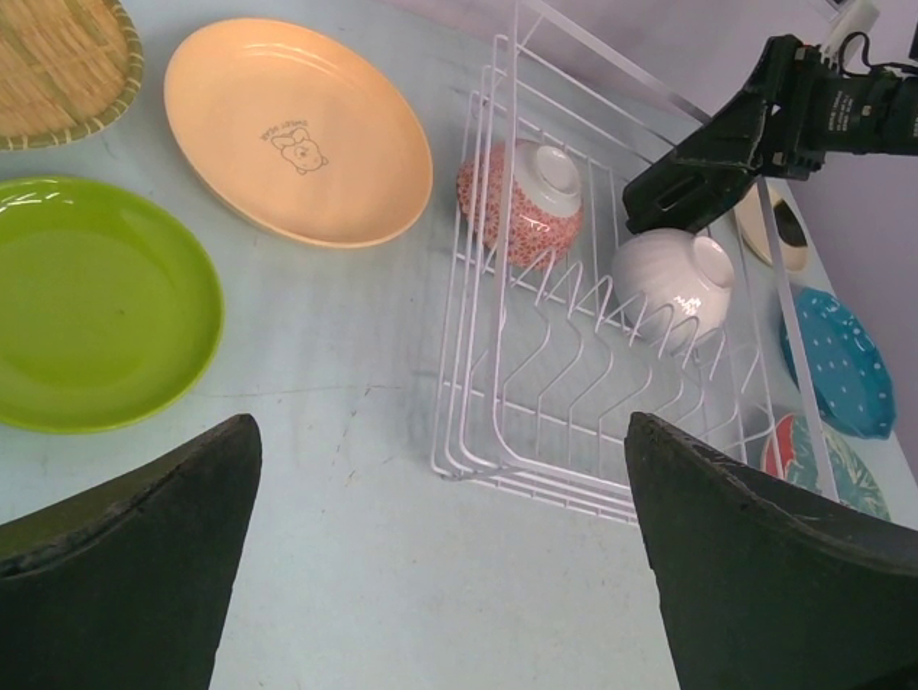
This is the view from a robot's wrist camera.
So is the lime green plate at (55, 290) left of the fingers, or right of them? left
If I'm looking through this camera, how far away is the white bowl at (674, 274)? 52.6 cm
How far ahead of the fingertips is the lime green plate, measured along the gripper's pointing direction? 15.9 cm
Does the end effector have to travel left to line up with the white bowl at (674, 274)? no
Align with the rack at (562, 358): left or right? right
